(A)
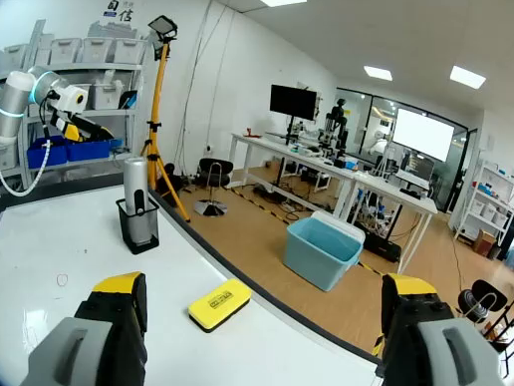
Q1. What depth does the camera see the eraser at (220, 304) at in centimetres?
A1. about 30 centimetres

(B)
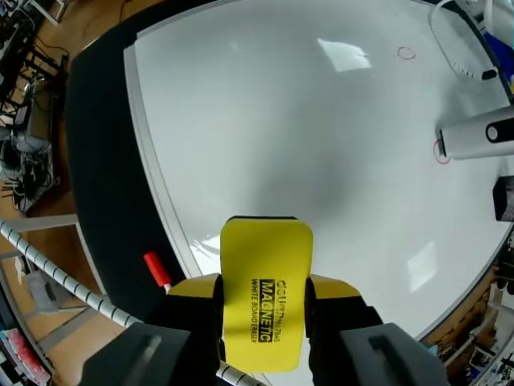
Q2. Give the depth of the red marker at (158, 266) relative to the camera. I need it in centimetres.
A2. about 19 centimetres

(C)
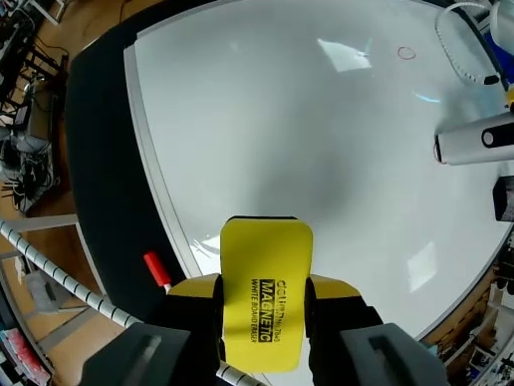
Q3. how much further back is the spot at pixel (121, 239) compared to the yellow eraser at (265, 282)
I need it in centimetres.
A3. about 10 centimetres

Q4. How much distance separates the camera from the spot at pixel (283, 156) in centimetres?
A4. about 20 centimetres

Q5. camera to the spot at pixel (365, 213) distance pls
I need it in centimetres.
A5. about 20 centimetres

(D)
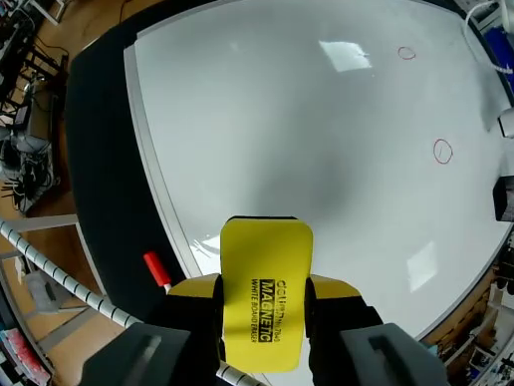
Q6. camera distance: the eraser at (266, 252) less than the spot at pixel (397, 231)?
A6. yes

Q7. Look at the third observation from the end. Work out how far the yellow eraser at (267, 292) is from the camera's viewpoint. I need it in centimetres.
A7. about 10 centimetres

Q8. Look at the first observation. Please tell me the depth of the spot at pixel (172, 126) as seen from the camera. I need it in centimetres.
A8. about 249 centimetres

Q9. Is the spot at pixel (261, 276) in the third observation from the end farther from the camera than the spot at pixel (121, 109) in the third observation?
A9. no

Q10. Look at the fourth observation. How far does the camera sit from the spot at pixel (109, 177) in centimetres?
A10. about 20 centimetres

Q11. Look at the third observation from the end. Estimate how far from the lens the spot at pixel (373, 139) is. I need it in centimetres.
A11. about 20 centimetres

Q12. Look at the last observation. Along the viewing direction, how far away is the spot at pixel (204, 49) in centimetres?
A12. about 20 centimetres

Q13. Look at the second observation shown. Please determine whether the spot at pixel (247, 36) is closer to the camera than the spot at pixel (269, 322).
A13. no

